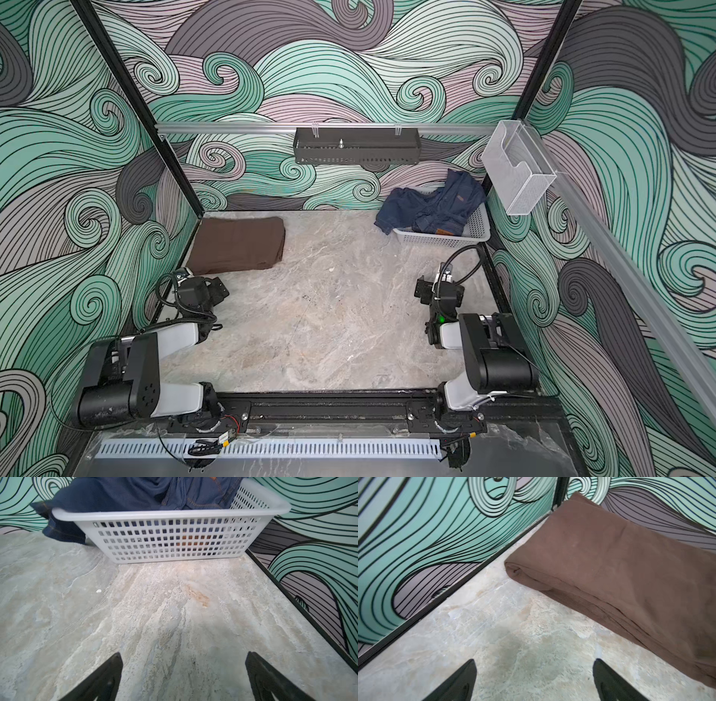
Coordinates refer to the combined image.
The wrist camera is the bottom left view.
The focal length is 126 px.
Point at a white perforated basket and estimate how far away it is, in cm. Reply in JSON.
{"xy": [174, 539], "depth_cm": 21.3}
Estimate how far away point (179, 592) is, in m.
0.22
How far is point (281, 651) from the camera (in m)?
0.16
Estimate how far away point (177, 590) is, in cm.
22.3
